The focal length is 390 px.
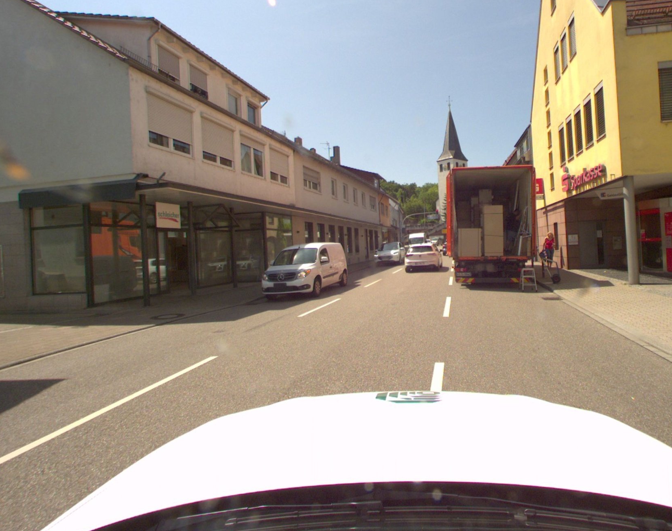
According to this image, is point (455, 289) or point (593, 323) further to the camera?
point (455, 289)

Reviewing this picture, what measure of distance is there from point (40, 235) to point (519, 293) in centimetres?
1475

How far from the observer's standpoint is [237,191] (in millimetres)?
16679

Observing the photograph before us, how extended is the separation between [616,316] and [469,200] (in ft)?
40.0

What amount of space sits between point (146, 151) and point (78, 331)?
5.55 metres

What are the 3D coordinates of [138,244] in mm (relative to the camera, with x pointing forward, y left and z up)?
(14874, 6575, 763)

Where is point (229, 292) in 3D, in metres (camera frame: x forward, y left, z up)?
(15.69, 3.79, -0.95)

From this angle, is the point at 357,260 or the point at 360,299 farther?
the point at 357,260

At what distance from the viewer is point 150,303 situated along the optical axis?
13.6 meters

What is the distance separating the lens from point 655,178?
10.6 metres

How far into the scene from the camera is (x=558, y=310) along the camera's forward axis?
8.00 meters

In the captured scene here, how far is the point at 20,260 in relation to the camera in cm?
1375

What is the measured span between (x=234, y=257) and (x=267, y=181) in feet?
12.9

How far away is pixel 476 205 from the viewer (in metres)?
15.8

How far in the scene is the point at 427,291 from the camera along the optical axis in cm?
1195

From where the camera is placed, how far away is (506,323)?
6.97 metres

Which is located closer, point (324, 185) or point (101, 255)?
point (101, 255)

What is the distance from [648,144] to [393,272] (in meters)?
13.4

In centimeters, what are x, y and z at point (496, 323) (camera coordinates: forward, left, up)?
(702, -301, -107)

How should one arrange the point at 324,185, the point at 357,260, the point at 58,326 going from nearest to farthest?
1. the point at 58,326
2. the point at 324,185
3. the point at 357,260

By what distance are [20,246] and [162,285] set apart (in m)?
4.02

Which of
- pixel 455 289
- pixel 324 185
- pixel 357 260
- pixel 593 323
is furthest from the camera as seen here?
pixel 357 260

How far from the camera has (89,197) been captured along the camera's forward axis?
41.0ft
